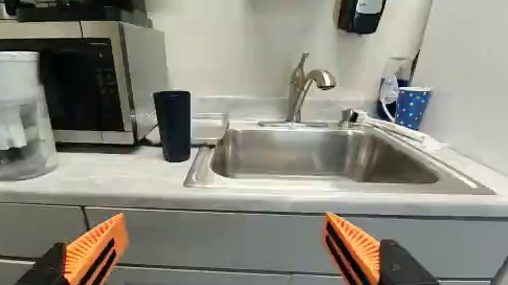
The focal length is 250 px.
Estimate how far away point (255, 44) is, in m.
0.933
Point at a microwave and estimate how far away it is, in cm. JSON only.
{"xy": [102, 67], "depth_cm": 60.0}
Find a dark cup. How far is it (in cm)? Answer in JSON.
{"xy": [172, 104], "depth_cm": 58.4}
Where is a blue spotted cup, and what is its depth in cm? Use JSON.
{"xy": [414, 99], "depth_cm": 80.8}
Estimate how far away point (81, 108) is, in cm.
64.6
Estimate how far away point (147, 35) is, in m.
0.729
